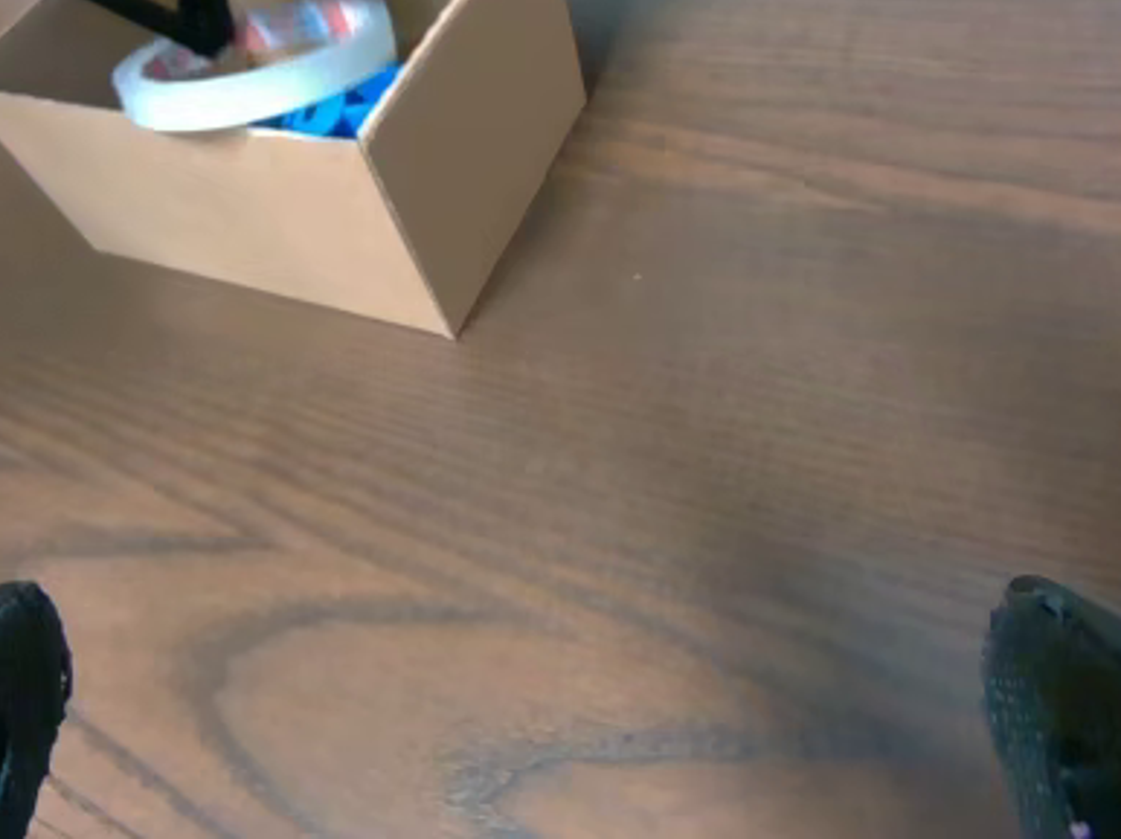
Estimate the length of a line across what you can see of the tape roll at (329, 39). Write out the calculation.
True span ≈ 9.1 cm
Edge pixels: (123, 104), (394, 29)
Span in pixels = √((394 − 123)² + (104 − 29)²) = 281 px
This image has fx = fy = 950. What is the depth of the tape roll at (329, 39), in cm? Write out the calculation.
Depth = focal length × true span / span in pixels = 950 × 9.1 / 281 = 30.8 cm
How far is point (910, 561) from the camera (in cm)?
26.2
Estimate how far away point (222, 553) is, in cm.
31.4
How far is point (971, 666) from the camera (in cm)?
24.3
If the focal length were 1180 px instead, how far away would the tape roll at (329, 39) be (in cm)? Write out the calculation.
Depth = focal length × true span / span in pixels = 1180 × 9.1 / 281 = 38.2 cm
